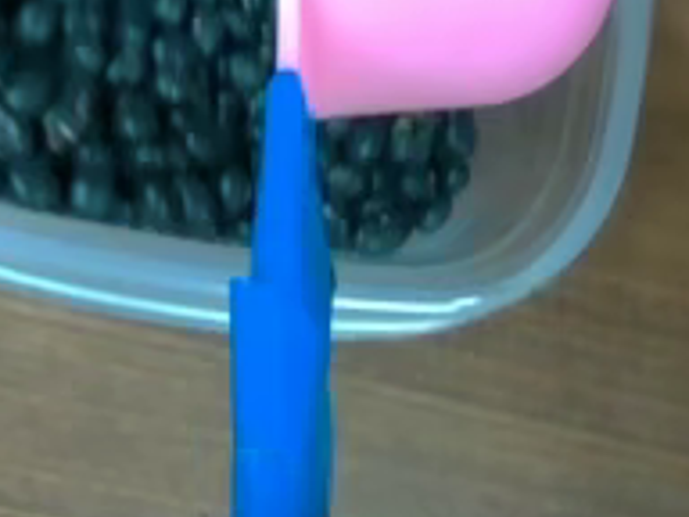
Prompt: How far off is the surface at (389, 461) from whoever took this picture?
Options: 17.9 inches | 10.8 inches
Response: 10.8 inches

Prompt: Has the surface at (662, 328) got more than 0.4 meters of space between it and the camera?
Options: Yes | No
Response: No

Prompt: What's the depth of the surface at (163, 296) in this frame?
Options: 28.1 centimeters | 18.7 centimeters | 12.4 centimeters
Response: 18.7 centimeters

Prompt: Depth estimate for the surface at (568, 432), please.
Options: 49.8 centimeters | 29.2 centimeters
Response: 29.2 centimeters

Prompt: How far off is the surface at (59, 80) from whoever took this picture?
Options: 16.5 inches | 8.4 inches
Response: 8.4 inches

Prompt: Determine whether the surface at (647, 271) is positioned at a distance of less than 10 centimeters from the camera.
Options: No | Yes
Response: No

